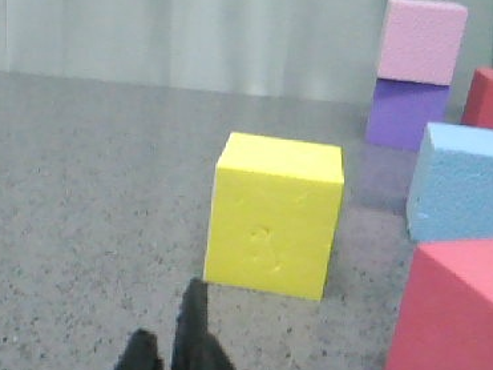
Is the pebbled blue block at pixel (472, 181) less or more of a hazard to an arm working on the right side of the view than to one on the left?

More

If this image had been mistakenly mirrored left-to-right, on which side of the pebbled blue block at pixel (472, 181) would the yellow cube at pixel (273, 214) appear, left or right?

Right

